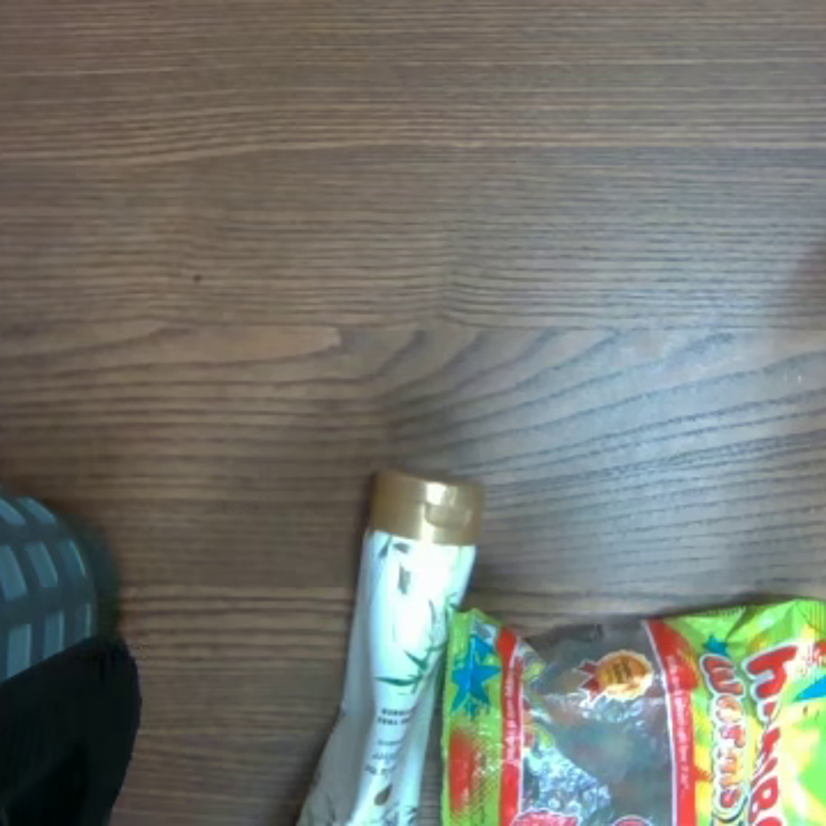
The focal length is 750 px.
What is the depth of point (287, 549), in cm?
34.8
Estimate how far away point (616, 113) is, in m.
0.36
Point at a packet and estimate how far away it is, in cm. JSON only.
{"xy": [650, 721], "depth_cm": 30.5}
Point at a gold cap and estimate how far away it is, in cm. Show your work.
Pixel: (427, 508)
Edges: (373, 500), (480, 515)
Apparent size = √((480 - 373)² + (515 - 500)²) = 108 px
Physical size ≈ 4.5 cm
Distance = focal length · physical size / apparent size = 750 · 4.5 / 108 = 31.2 cm
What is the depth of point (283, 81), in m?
0.36
